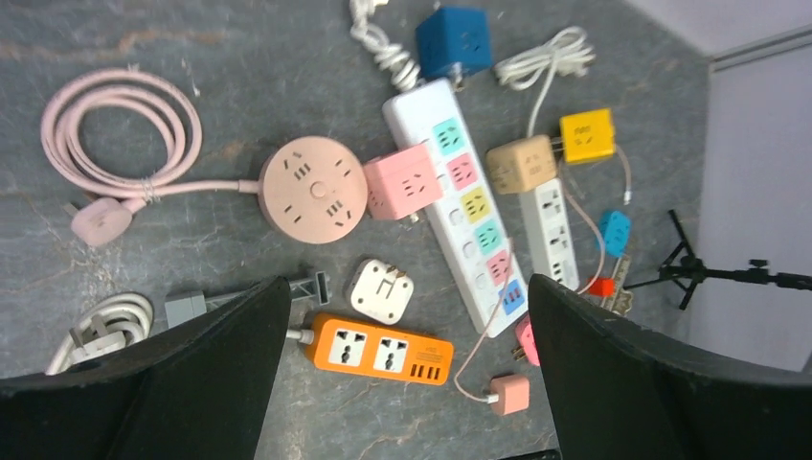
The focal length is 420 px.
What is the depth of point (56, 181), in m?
0.316
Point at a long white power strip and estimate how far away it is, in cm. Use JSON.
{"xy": [421, 112], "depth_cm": 44.0}
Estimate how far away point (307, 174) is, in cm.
38.3
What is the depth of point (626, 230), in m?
0.647
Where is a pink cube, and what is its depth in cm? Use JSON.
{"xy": [401, 176], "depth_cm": 39.7}
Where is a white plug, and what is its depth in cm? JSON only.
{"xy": [381, 287], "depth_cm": 43.7}
